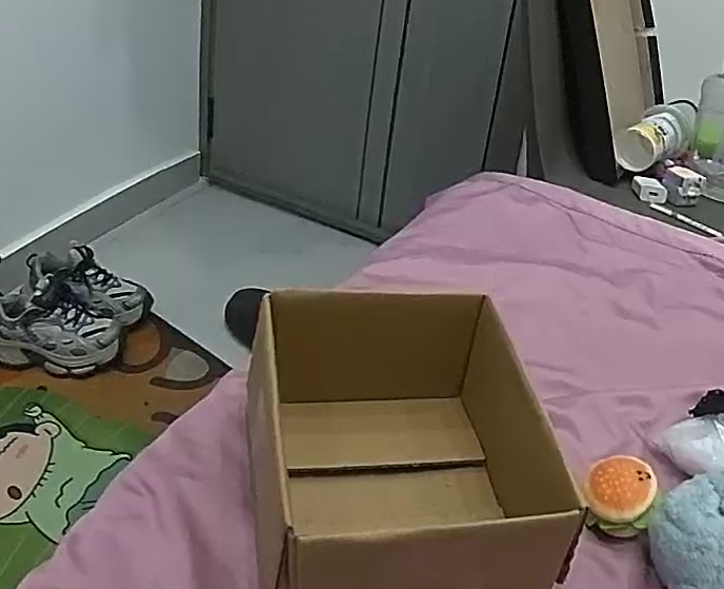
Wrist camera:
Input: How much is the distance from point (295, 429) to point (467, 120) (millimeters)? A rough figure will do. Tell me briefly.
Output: Close to 1111 mm.
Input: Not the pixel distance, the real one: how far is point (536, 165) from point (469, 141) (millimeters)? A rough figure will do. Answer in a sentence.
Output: It's about 571 mm.
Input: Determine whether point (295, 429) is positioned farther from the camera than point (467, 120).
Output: No.
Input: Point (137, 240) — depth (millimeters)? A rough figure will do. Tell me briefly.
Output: 1708 mm.
